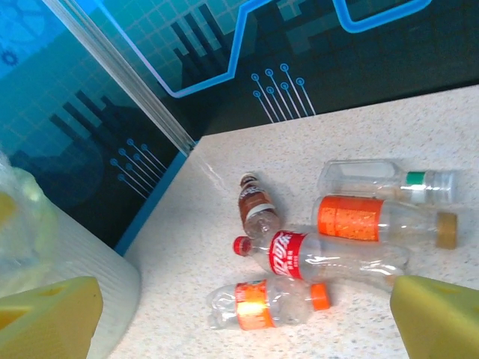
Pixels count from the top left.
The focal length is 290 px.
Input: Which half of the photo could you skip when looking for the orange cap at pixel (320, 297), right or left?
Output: Left
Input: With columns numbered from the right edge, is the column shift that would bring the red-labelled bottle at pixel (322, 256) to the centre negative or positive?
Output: Positive
